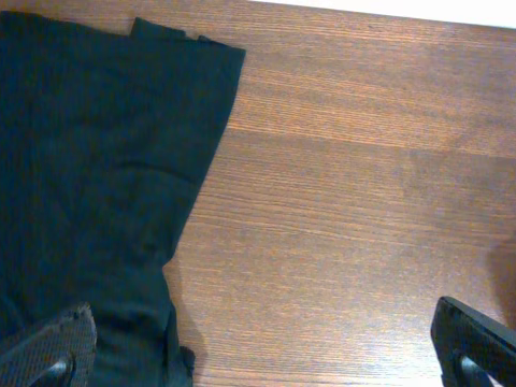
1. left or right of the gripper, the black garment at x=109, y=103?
left
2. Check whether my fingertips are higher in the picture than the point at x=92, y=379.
yes
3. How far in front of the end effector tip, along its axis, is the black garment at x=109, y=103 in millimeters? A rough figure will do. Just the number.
301
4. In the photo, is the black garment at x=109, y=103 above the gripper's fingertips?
yes
